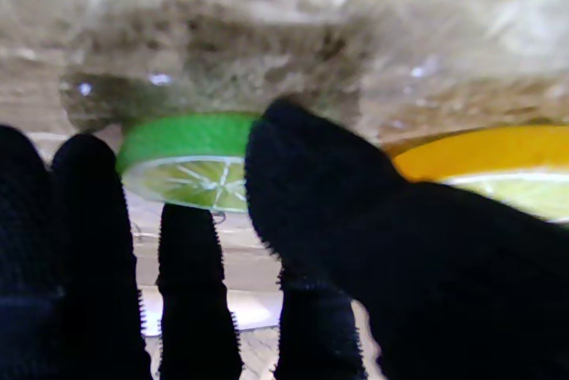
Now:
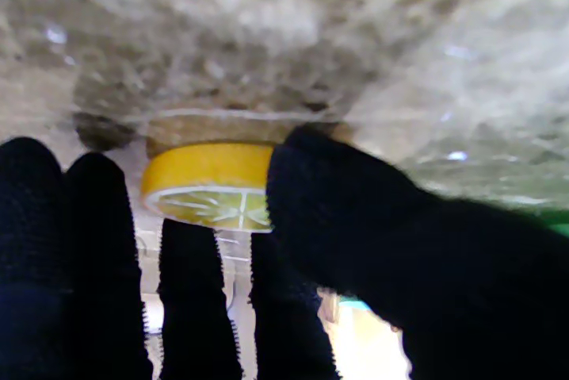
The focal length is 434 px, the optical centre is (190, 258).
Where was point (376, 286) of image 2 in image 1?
on the gripper
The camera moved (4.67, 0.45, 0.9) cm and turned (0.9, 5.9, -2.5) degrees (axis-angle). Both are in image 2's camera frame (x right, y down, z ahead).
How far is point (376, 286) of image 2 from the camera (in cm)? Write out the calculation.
Same point in image 1: it moves with the camera, so can't triangulate
Depth by eye ≈ 6.5 cm
